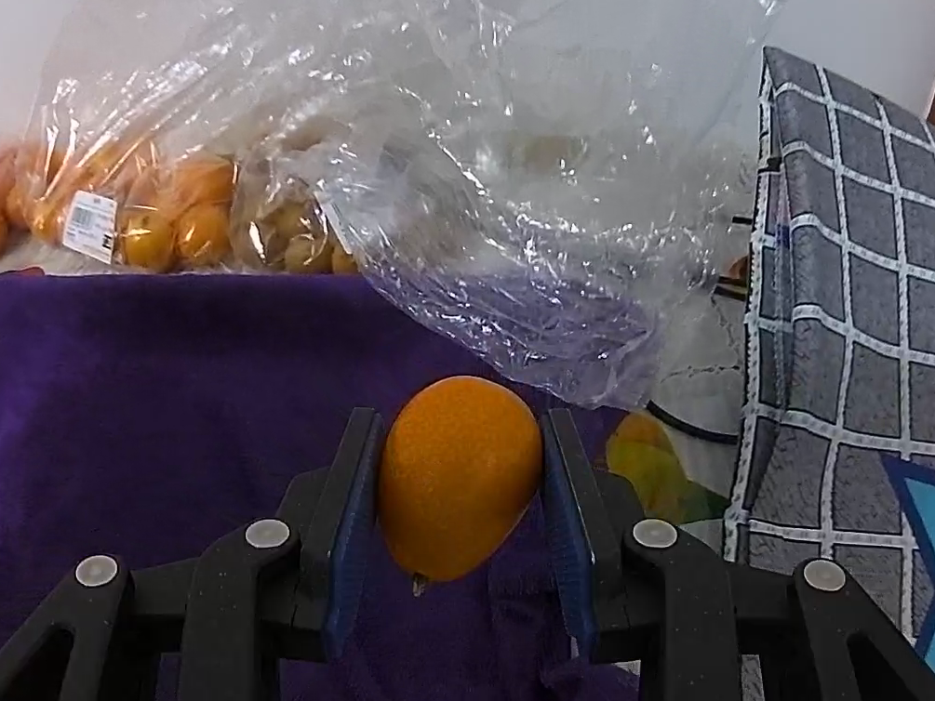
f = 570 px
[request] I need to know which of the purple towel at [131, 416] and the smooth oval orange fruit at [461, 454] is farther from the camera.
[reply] The more distant is the purple towel.
